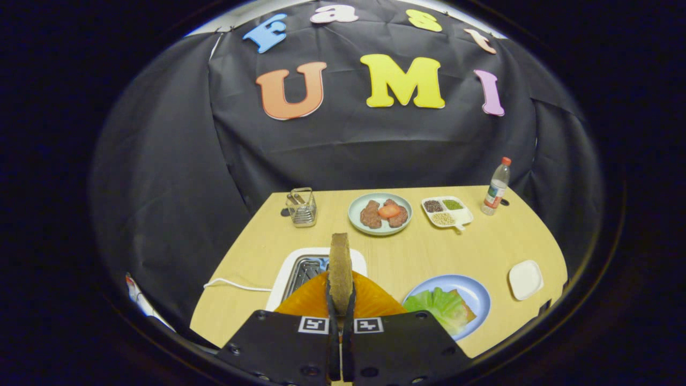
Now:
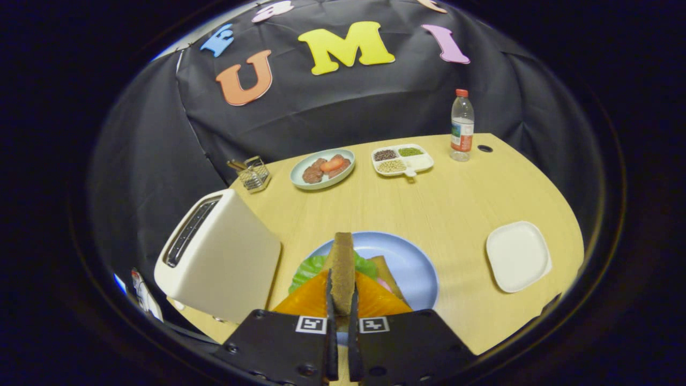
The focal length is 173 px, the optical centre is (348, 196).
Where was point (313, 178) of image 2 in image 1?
[374, 223]
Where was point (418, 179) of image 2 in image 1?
[463, 231]
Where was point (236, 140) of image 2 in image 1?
[267, 158]
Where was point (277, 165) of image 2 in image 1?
[319, 197]
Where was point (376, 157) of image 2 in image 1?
[427, 208]
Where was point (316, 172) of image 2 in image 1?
[375, 217]
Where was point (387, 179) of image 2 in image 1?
[440, 229]
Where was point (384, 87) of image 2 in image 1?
[430, 133]
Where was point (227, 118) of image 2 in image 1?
[261, 130]
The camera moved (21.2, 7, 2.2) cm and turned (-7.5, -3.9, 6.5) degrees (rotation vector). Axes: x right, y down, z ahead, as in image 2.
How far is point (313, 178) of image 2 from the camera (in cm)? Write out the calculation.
In image 1: (374, 223)
Lens distortion: small
Without the rotation = (374, 223) rotated by (7.5, 3.9, -6.5) degrees = (387, 197)
Disparity in x = 387 - 313 = 74 px
Pixels from centre = 387 - 348 = 39 px
Depth = (focal length * move right - pixels from centre * move ahead) / disparity = (173 * 21.2 - 39 * 2.2) / 74 = (3667.6 - 85.8) / 74 = 3581.8 / 74 = 48.4 cm
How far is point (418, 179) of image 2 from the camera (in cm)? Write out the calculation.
In image 1: (463, 231)
Lens distortion: too large to triangulate
Depth ≈ 38.6 cm
